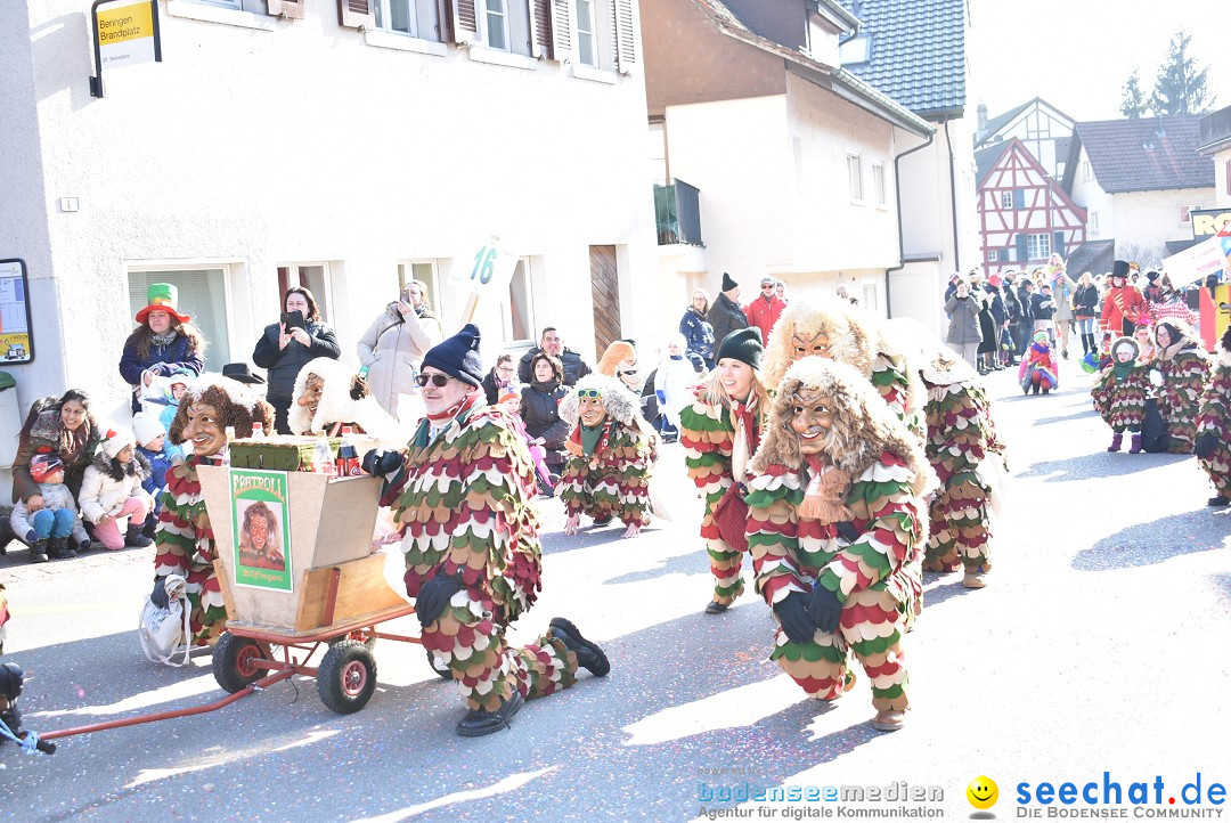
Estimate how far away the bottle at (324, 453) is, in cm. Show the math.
Endpoints: (321, 436), (325, 473)
Physical span ≈ 17.1 cm
Span in the image = √((325 − 321)² + (473 − 436)²) = 37 px
Focal length ≈ 1350 px
Distance from the camera = focal length × physical span / span in the image = 1350 × 17.1 / 37 = 623.9 cm
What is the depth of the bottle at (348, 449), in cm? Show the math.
Endpoints: (343, 424), (349, 476)
Physical span ≈ 23.8 cm
Span in the image = √((349 − 343)² + (476 − 424)²) = 52 px
Distance from the camera = focal length × physical span / span in the image = 1350 × 23.8 / 52 = 617.9 cm
